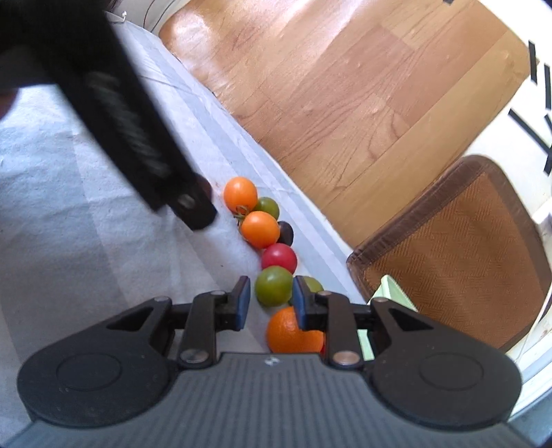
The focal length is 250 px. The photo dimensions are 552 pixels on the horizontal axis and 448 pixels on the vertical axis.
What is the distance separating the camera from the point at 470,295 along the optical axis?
1.085 ft

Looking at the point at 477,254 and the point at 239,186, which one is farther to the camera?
the point at 477,254

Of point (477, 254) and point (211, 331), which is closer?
point (211, 331)

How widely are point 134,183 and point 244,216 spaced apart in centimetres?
15.9

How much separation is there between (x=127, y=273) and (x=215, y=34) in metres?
0.614

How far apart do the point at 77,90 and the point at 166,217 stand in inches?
5.23

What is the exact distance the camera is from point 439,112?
1.088ft

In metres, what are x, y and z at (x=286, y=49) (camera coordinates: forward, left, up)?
(0.434, -0.035, 0.347)

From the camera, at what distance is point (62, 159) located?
12.1 centimetres

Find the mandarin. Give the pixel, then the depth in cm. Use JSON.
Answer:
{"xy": [285, 333], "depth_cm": 14.2}

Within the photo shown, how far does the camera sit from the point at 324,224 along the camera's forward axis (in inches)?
17.46

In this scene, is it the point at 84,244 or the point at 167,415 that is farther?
the point at 84,244

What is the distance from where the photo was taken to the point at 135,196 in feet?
0.506

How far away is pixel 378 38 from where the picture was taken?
1.151 ft

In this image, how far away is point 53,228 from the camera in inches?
3.77

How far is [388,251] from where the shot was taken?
396 mm

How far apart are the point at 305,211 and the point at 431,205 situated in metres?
0.209

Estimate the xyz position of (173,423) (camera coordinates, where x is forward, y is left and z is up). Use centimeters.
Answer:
(3.4, 1.8, -3.7)

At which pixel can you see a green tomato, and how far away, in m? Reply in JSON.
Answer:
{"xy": [273, 288], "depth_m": 0.154}
